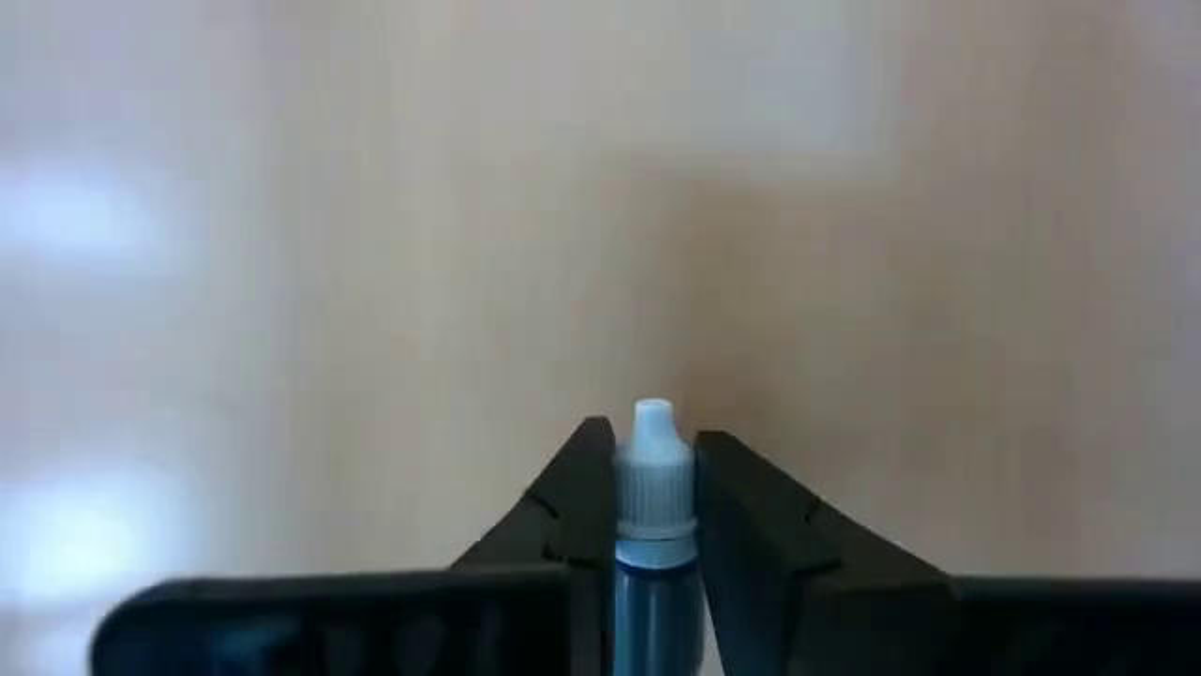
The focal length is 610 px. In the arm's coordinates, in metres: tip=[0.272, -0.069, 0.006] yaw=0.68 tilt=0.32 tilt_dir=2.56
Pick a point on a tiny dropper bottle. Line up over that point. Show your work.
Tiny dropper bottle: at (653, 492)
Spot straight below the gripper: (662, 449)
Error right in the image: about -0.002 m
Error up in the image: about -0.001 m
Image right, in the arm's axes = (cos(yaw), sin(yaw)) = (cos(0.68), sin(0.68)) = (0.778, 0.629)
Image up, in the arm's axes = (-sin(yaw), cos(yaw)) = (-0.629, 0.778)
Move = error right * image right + error up * image up = -0.002 * (0.778, 0.629) + (-0.001) * (-0.629, 0.778) = (-0.001, -0.002) m
New position = tip + move = (0.272, -0.069) + (-0.001, -0.002) = (0.271, -0.071) m
Length of the move = sqrt((-0.001)^2 + (-0.002)^2) = 0.002 m
Lined up to begin with (within 0.02 m)? 0.002 < 0.02, so yes
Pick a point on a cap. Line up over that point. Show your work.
Cap: at (653, 551)
Spot straight below the gripper: (662, 449)
Error right in the image: about -0.001 m
Error up in the image: about -0.009 m
Image right, in the arm's axes = (cos(yaw), sin(yaw)) = (cos(0.68), sin(0.68)) = (0.778, 0.629)
Image up, in the arm's axes = (-sin(yaw), cos(yaw)) = (-0.629, 0.778)
Move = error right * image right + error up * image up = -0.001 * (0.778, 0.629) + (-0.009) * (-0.629, 0.778) = (0.005, -0.008) m
New position = tip + move = (0.272, -0.069) + (0.005, -0.008) = (0.277, -0.077) m
Length of the move = sqrt(0.005^2 + (-0.008)^2) = 0.009 m
Lined up to begin with (within 0.02 m)? 0.009 < 0.02, so yes
